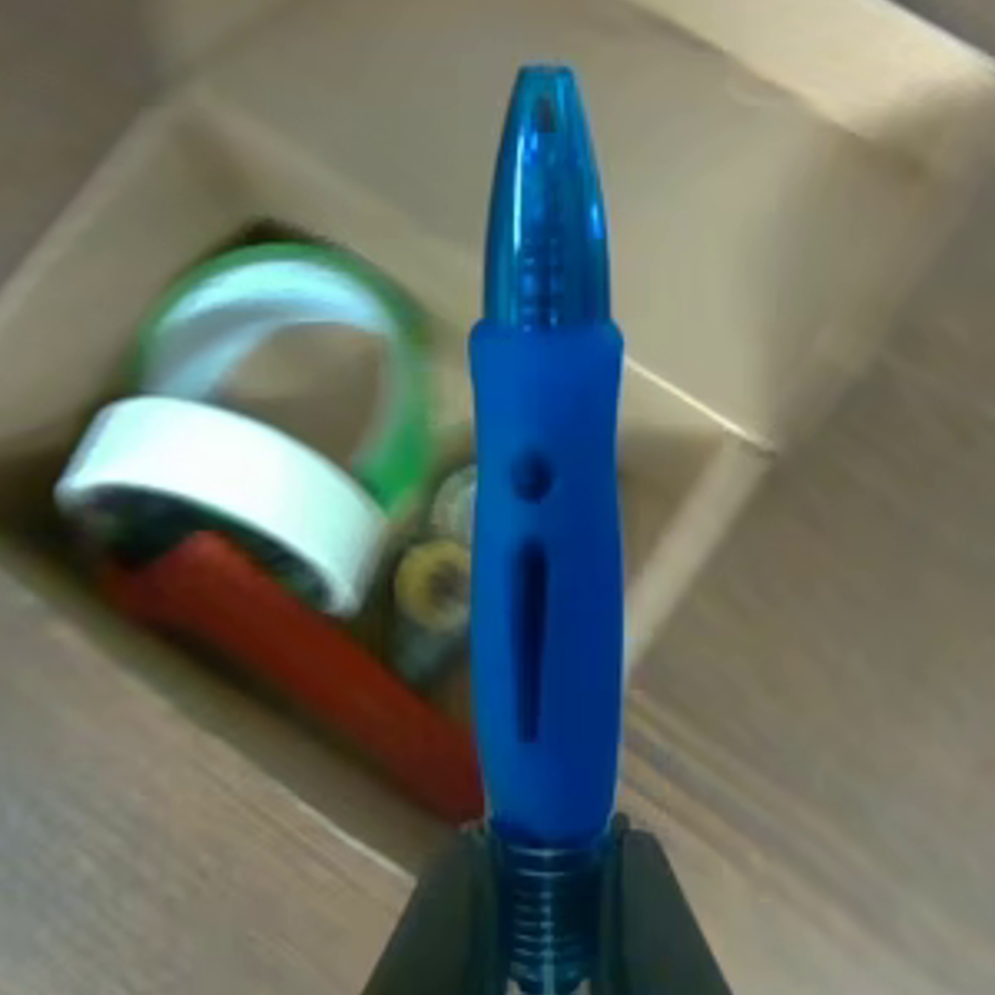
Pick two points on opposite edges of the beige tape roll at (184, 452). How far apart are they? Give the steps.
True size: about 8.6 cm
Edges: (84, 440), (380, 548)
Size in pixels = sqrt((380 - 84)^2 + (548 - 440)^2) = 315 px
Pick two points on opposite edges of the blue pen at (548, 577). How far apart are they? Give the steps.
True size: about 1.2 cm
Edges: (475, 577), (621, 577)
Size in pixels = 621 - 475 = 146 px
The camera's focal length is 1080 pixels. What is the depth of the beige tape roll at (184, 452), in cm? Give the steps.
Depth = focal length * true size / size in pixels = 1080 * 8.6 / 315 = 29.5 cm
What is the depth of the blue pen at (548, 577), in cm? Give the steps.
Depth = focal length * true size / size in pixels = 1080 * 1.2 / 146 = 8.9 cm
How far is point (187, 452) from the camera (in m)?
0.278
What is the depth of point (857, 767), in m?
0.349
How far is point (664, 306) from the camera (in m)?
0.290
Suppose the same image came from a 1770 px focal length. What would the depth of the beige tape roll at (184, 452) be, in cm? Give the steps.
Depth = focal length * true size / size in pixels = 1770 * 8.6 / 315 = 48.3 cm
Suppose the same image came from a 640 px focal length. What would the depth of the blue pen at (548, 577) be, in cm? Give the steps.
Depth = focal length * true size / size in pixels = 640 * 1.2 / 146 = 5.3 cm
